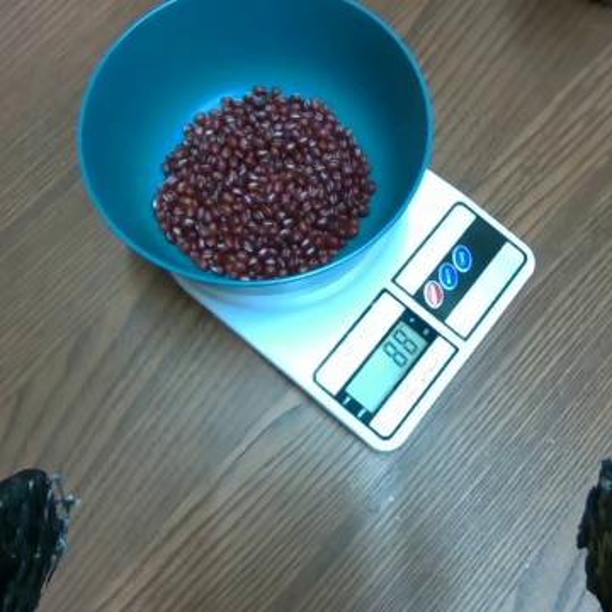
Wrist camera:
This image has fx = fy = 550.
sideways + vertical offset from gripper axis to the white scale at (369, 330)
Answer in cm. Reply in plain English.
Move 2.3 centimeters right and 7.7 centimeters down.
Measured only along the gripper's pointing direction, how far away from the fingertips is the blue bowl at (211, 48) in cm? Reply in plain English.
Around 26.7 centimeters forward.
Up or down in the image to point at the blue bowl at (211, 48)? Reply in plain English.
Nudge it up.
